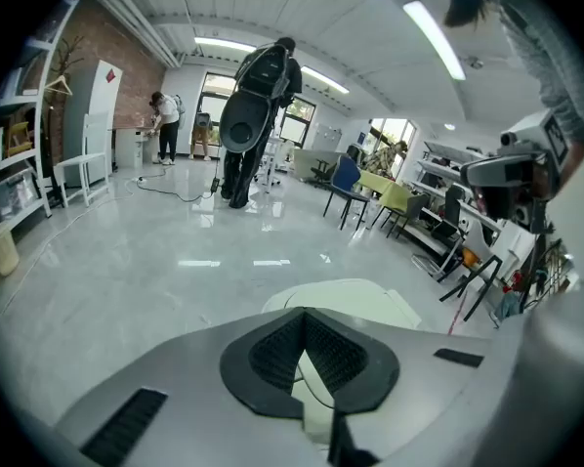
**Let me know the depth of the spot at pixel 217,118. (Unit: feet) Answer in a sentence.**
It's about 11.2 feet away.

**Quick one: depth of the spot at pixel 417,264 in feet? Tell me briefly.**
Close to 5.0 feet.

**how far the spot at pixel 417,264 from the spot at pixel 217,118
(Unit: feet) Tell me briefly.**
Looks like 18.3 feet.

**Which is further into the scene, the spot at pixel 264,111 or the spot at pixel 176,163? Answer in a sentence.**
It's the spot at pixel 176,163.

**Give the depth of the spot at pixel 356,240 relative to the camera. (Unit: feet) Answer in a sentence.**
It's roughly 5.2 feet from the lens.

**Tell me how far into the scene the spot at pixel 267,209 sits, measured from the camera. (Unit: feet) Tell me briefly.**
Roughly 5.3 feet.

